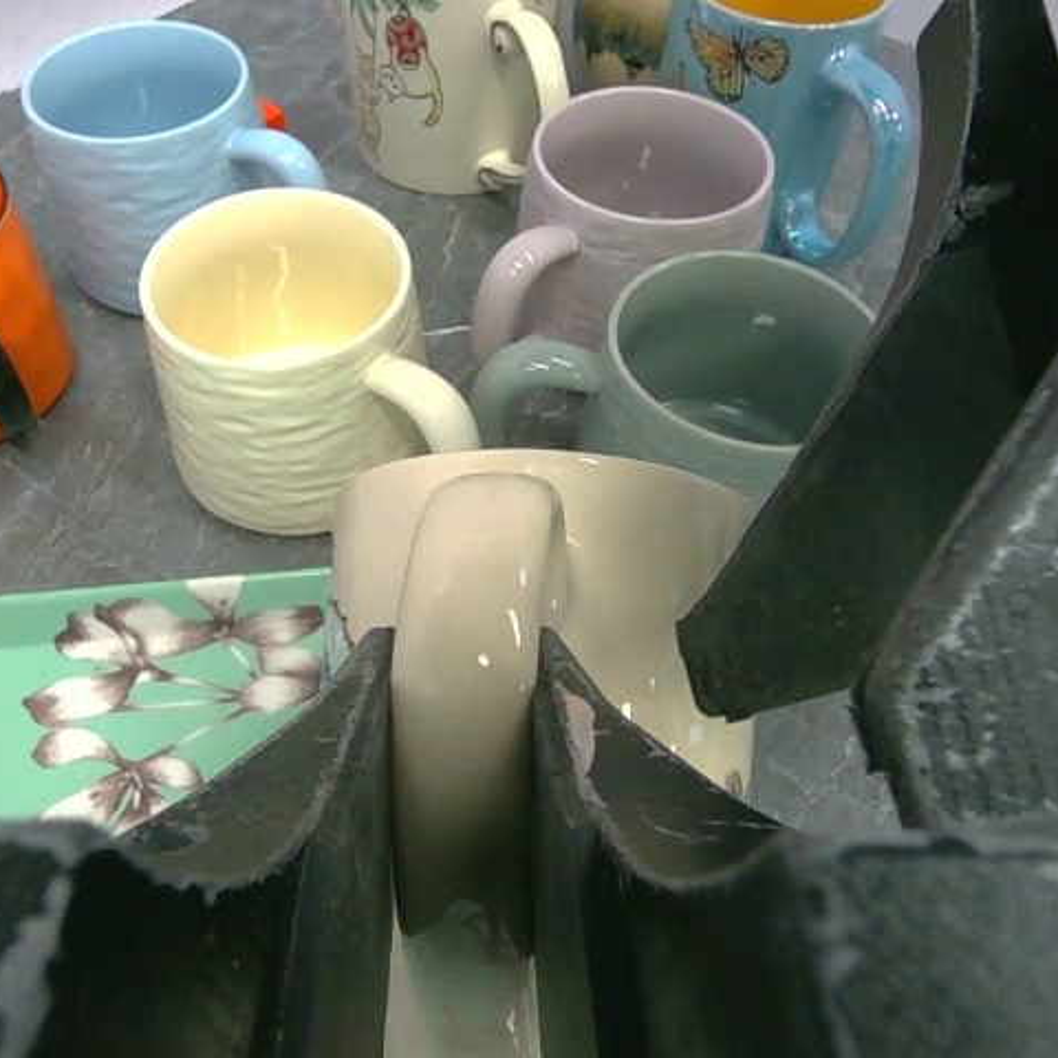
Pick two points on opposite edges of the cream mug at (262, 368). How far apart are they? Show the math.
True size: about 9.2 cm
Endpoints: (163, 407), (418, 308)
Size in the image = sqrt((418 - 163)^2 + (407 - 308)^2) = 274 px
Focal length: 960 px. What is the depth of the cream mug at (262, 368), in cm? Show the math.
Distance from the camera = focal length * true size / size in the image = 960 * 9.2 / 274 = 32.2 cm
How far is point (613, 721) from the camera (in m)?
0.103
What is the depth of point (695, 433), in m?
0.275
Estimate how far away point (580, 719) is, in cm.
10.5
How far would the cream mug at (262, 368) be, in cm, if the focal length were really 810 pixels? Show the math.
Distance from the camera = focal length * true size / size in the image = 810 * 9.2 / 274 = 27.2 cm
